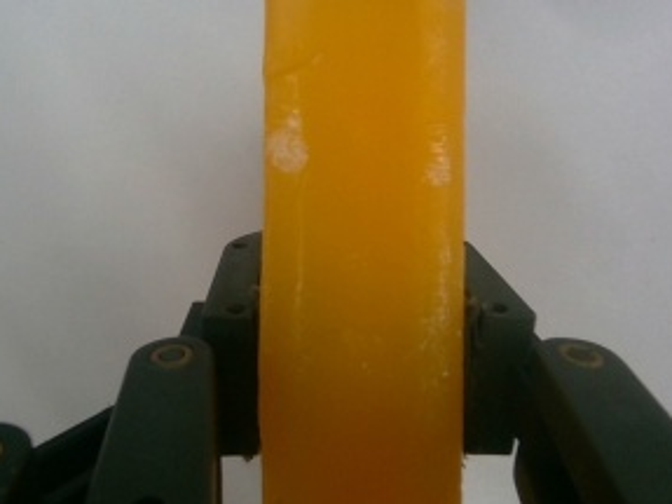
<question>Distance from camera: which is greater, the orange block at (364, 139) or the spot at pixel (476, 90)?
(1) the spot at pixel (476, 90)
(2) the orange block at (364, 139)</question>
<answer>1</answer>
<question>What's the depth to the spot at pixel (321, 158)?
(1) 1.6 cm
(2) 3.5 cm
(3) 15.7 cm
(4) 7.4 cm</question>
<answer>4</answer>
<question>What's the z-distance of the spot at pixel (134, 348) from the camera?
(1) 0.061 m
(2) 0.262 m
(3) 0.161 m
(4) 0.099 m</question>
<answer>3</answer>
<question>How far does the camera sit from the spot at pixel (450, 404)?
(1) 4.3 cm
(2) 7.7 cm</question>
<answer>2</answer>
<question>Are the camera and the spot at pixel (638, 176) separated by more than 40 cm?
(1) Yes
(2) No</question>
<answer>2</answer>
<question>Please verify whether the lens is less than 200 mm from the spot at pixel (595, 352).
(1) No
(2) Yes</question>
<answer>2</answer>
